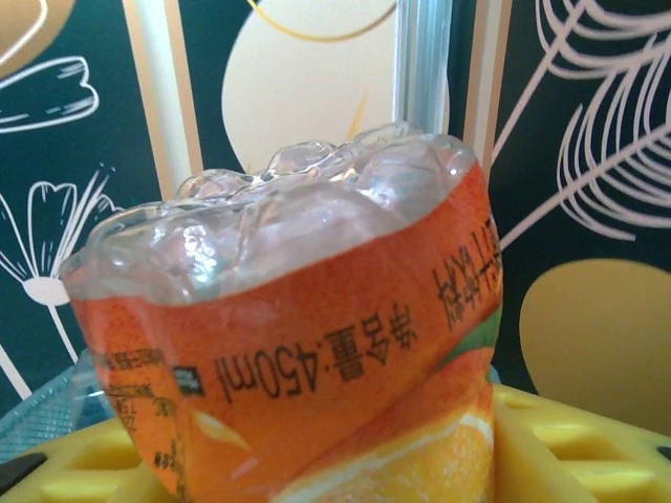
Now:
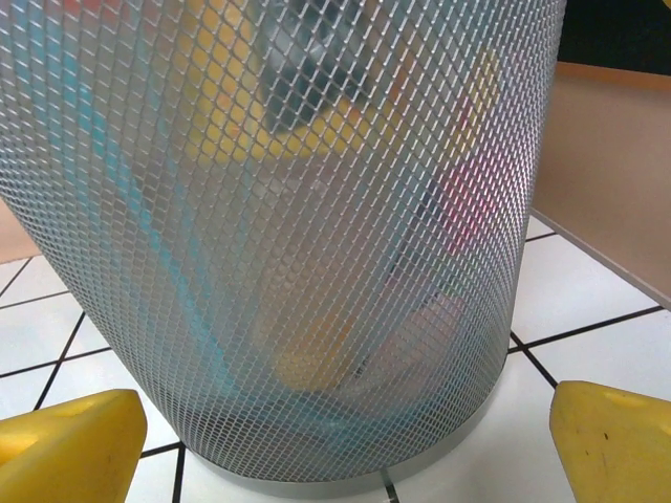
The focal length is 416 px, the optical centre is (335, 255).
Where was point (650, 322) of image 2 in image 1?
out of view
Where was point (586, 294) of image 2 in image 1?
out of view
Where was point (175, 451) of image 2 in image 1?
out of view
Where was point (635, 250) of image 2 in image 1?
out of view
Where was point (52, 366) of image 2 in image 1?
out of view
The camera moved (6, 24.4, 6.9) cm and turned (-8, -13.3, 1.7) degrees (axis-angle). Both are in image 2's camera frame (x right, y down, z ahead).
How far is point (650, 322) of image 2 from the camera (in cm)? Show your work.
Same point in image 1: out of view, so can't triangulate
Estimated depth ≈ 24.2 cm
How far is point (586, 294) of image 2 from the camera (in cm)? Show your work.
Same point in image 1: out of view, so can't triangulate
Estimated depth ≈ 27.0 cm
